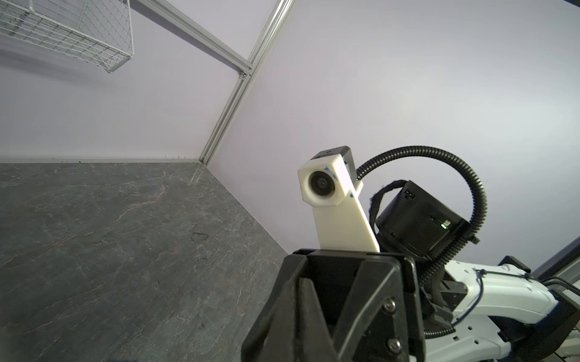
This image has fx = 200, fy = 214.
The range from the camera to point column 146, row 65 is 0.512 m.
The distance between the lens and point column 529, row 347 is 0.299 m.
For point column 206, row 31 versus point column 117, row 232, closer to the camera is point column 117, row 232.
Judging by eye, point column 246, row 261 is 0.560 m from the camera.
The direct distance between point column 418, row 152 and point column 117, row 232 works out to 0.536 m.
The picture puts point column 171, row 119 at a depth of 0.650 m.
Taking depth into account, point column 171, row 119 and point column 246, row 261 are 0.479 m apart.
